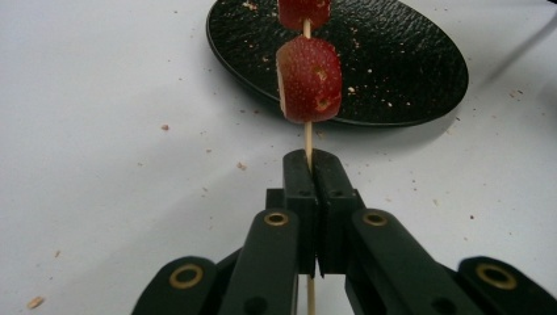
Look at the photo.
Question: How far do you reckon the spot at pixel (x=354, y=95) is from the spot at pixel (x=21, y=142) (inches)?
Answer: 8.0 in or so.

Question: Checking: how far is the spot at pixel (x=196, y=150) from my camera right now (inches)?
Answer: Looks like 6.6 in.

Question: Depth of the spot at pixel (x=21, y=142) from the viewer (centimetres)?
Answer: Somewhere near 15.6 cm.

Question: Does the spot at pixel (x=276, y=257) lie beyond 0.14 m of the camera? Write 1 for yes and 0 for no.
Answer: 0

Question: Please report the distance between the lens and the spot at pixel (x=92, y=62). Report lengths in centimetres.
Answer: I'd estimate 20.4 cm.

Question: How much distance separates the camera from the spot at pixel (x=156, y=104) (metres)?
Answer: Looks like 0.187 m.

